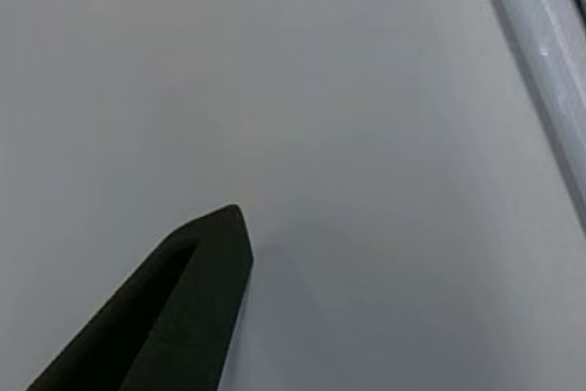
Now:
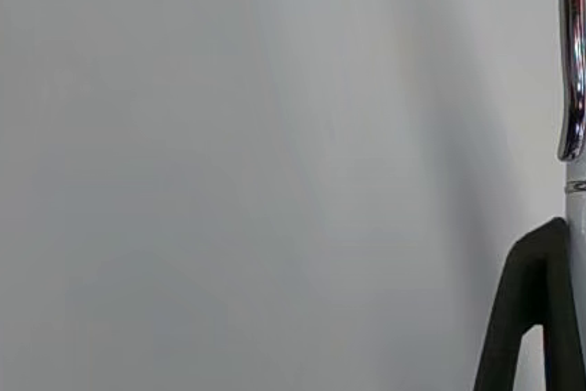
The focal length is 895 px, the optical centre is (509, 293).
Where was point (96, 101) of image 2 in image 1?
out of view
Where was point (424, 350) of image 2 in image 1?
[503, 294]
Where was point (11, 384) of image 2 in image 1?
out of view
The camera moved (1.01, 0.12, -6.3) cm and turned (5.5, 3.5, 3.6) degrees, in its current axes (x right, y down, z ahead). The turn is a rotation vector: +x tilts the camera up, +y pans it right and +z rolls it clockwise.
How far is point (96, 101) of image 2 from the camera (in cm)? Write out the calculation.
Same point in image 1: out of view, so can't triangulate
Depth by eye ≈ 20.4 cm
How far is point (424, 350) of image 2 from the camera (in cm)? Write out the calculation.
Same point in image 1: (503, 294)
Lens distortion: small
Without the rotation = (503, 294) rotated by (-5.5, -3.5, -3.6) degrees = (451, 382)
Shift in y = 382 − 350 = 32 px
Pixels from centre = 382 − 293 = 89 px
Depth = (focal length × move down − pixels from centre × move ahead) / shift = (895 × 0.12 − 89 × (-6.3)) / 32 = (107.4 − (-560.7)) / 32 = 668.1 / 32 = 20.9 cm
